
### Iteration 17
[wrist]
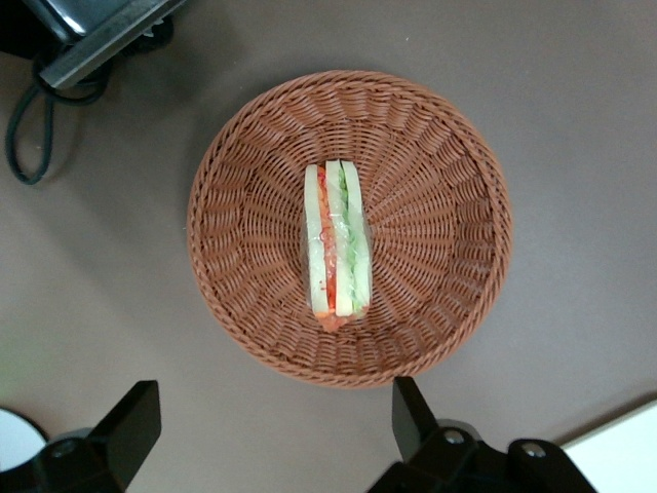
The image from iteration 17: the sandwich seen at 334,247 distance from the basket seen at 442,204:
13.2 cm.
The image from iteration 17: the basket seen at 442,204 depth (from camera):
38.7 cm.

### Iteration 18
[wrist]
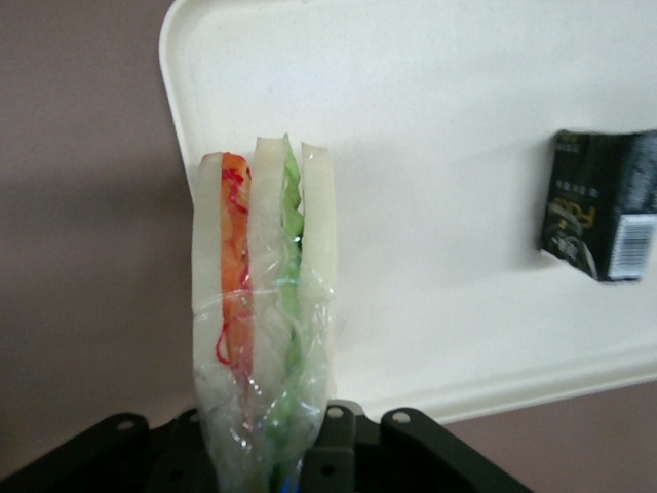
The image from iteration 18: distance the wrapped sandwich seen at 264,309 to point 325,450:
4.0 cm.

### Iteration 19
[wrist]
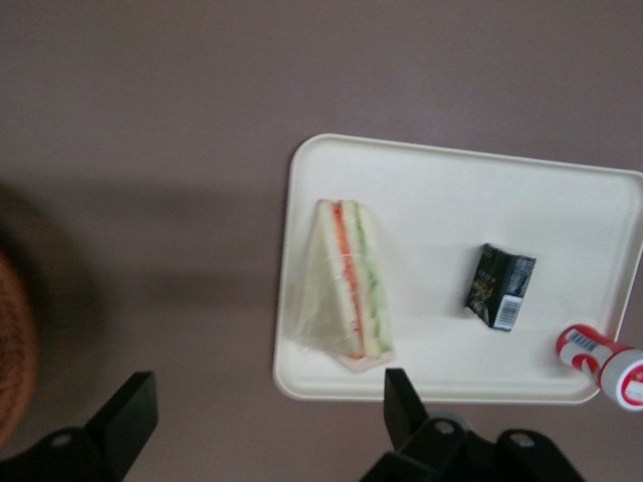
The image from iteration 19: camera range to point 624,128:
39.5 cm.
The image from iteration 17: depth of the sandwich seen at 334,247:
31.9 cm.
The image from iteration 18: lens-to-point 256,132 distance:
20.9 cm.
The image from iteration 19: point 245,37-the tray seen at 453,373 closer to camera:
Point 245,37.
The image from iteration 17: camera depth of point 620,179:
38.6 cm.
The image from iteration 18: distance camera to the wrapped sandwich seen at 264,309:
11.2 cm.
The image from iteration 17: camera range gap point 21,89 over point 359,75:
7.5 cm.
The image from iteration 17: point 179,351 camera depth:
46.3 cm.
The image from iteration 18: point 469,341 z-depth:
26.4 cm.
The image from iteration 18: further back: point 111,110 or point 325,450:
Point 111,110.
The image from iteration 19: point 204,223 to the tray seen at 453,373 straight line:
31.1 cm.
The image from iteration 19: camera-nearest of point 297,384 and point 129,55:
Point 129,55.
